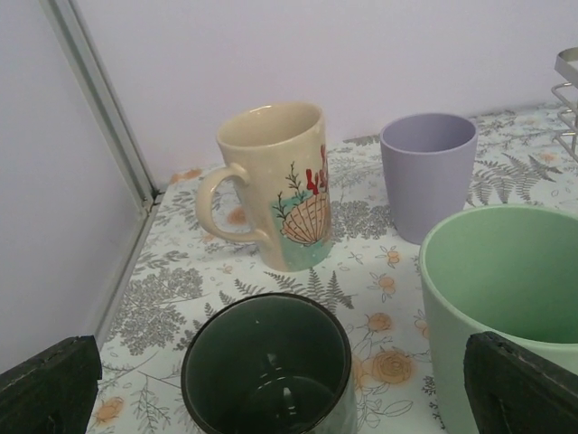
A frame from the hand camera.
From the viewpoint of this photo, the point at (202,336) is 22.4 centimeters away.
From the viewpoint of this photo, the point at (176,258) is 42.8 centimeters away.
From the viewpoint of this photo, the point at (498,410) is 8.3 centimeters away.
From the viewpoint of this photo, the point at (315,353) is 25.0 centimeters away.
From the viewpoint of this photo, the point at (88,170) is 46.4 centimeters away.
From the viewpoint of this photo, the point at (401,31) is 50.3 centimeters away.
